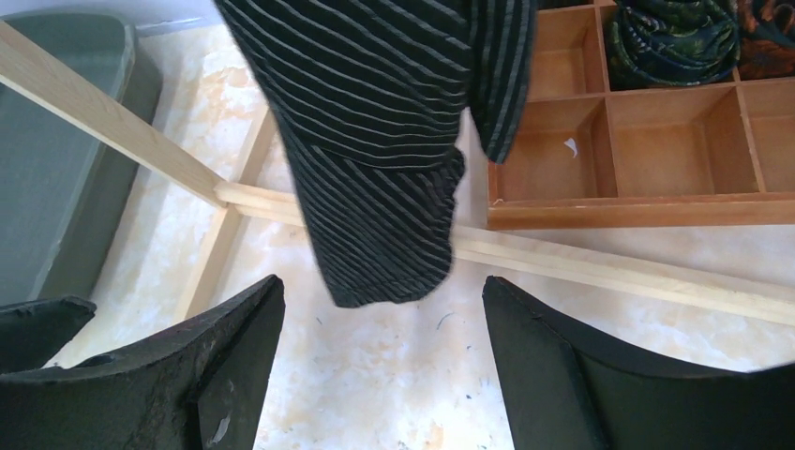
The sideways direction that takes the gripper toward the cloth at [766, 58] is right.
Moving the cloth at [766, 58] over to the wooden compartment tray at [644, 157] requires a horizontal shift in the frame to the left.
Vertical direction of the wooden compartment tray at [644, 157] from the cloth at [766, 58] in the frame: down
